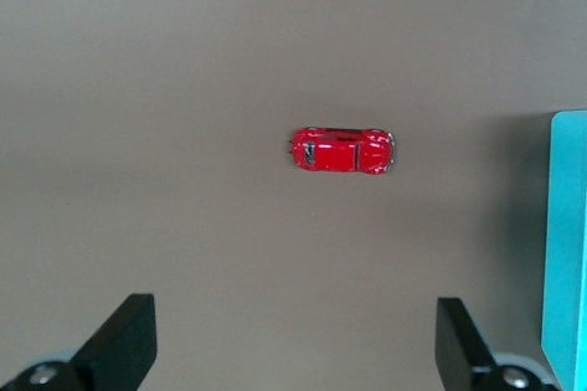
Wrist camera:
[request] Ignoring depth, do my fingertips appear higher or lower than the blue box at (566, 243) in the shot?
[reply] Lower.
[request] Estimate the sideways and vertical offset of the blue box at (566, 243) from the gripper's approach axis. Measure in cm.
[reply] 26.3 centimeters to the right, then 9.7 centimeters down.
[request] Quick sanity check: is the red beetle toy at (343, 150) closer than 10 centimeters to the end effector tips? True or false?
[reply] False.
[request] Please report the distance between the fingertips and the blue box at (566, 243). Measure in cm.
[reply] 43.5 centimeters.
